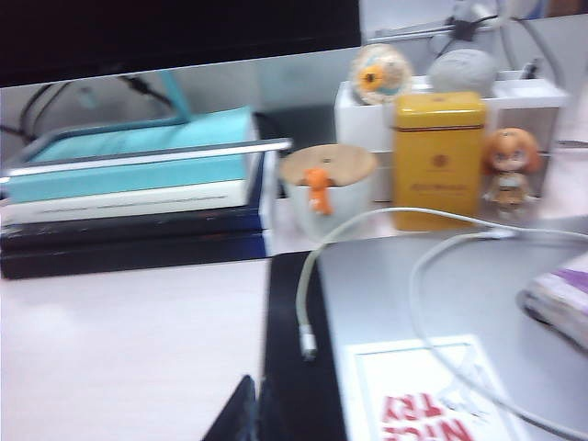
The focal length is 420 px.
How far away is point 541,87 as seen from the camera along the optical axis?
0.459 m

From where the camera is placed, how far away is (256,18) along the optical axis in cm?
43.5

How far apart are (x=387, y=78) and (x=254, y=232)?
219 mm

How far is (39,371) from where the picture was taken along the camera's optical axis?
13.40 inches

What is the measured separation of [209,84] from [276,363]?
0.447 m

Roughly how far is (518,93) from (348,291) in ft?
0.954

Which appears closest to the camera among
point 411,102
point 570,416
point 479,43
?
point 570,416

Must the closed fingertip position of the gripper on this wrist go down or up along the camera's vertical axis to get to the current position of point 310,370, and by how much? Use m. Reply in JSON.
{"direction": "down", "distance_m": 0.073}

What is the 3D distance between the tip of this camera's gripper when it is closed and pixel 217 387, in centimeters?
23.9

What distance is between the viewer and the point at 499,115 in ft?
1.457

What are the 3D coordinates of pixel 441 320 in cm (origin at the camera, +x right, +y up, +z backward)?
(10.7, -7.6, -31.6)

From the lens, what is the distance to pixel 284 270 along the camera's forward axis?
42.0 cm

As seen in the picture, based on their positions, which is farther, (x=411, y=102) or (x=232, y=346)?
(x=411, y=102)

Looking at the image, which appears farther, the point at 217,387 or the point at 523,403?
the point at 217,387

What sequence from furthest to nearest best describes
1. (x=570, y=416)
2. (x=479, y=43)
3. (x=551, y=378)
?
(x=479, y=43), (x=551, y=378), (x=570, y=416)

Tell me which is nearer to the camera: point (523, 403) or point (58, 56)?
point (523, 403)

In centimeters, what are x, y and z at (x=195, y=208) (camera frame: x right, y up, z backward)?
(-11.3, 1.2, -45.3)

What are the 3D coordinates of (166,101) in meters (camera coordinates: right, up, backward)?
(-0.185, 0.164, -0.585)

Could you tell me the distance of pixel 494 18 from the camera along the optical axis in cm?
54.5

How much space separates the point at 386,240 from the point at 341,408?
0.610ft

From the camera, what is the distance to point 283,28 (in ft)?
1.445

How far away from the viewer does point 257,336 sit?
0.352 meters

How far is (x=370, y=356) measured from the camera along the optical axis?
11.56 inches

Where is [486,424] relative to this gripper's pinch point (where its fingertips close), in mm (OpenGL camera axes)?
(118, -82, -148)

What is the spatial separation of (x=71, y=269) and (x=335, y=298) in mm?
294

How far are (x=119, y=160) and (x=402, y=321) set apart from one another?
0.335 metres

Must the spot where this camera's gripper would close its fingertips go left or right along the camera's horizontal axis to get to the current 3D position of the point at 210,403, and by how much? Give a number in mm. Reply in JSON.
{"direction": "left", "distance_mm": 54}
